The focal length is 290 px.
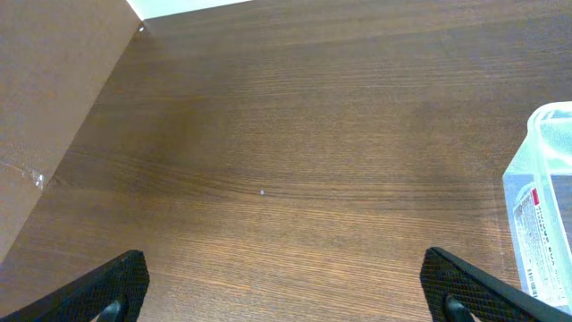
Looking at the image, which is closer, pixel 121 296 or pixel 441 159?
pixel 121 296

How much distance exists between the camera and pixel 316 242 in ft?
1.035

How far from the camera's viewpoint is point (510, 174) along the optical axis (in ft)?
0.902

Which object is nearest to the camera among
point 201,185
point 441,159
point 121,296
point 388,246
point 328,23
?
point 121,296

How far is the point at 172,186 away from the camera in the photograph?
411 mm

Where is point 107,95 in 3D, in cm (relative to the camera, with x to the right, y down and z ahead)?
(-35.4, -13.1, 56.7)

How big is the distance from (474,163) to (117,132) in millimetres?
536

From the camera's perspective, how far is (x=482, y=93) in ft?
1.123

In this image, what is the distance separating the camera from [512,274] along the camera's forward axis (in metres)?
0.253

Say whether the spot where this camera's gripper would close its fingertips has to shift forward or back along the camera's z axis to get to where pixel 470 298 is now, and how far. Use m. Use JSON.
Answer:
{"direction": "back", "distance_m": 0.023}

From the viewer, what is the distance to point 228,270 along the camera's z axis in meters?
0.329

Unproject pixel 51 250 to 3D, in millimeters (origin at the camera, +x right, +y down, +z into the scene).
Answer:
(-345, 130, 420)

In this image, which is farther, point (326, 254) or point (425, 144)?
point (425, 144)

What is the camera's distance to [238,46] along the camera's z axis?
52.0cm

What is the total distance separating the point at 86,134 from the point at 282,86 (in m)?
0.377

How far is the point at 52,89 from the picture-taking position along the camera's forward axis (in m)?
0.495

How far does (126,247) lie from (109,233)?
4.2 centimetres

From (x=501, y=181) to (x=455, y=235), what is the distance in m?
0.076

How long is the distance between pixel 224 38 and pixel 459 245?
0.500 metres

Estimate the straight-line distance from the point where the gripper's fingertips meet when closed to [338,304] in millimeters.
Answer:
220

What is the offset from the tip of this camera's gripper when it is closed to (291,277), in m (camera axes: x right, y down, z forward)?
(0.006, 0.088, 0.210)

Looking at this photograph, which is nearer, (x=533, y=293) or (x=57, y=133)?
(x=533, y=293)

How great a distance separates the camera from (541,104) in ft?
1.038

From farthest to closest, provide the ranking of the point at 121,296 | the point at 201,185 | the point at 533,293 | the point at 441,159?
1. the point at 201,185
2. the point at 441,159
3. the point at 533,293
4. the point at 121,296

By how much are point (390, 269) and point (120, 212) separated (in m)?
0.368

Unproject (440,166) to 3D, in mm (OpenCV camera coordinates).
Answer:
(167, 6, 316)

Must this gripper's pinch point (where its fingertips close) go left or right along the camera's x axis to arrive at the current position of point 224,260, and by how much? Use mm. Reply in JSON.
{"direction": "left", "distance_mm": 71}
